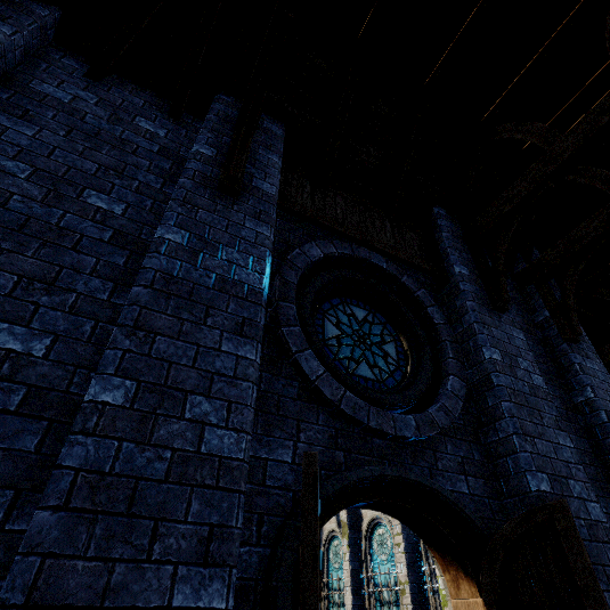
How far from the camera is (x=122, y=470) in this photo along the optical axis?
1.94m

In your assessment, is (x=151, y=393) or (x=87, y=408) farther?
(x=151, y=393)

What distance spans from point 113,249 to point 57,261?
1.42 feet

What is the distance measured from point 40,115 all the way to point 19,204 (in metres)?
1.30

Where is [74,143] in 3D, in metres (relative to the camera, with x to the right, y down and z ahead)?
(-2.26, -1.58, 3.68)

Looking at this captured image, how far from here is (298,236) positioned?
4.66 m

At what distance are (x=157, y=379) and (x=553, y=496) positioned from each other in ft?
12.3

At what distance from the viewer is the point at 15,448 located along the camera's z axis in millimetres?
2019

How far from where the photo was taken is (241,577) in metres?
2.21

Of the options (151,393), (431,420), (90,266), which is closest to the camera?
(151,393)

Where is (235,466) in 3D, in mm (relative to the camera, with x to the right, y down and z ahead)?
(-430, 1010, 2220)

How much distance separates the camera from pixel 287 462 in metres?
2.80

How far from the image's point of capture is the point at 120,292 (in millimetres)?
2914

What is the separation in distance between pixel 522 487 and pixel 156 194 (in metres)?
4.66

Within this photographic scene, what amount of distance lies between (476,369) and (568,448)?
1241 millimetres

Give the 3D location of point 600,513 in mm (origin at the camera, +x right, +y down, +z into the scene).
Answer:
(2975, 2109, 3561)

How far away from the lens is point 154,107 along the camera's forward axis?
185 inches

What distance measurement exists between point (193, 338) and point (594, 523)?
4.16m

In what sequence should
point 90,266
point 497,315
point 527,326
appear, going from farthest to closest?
1. point 527,326
2. point 497,315
3. point 90,266

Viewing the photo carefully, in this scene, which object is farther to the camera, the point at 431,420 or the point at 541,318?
the point at 541,318

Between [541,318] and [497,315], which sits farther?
[541,318]

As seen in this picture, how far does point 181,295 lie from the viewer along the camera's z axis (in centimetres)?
281

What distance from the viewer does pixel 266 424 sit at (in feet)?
9.55
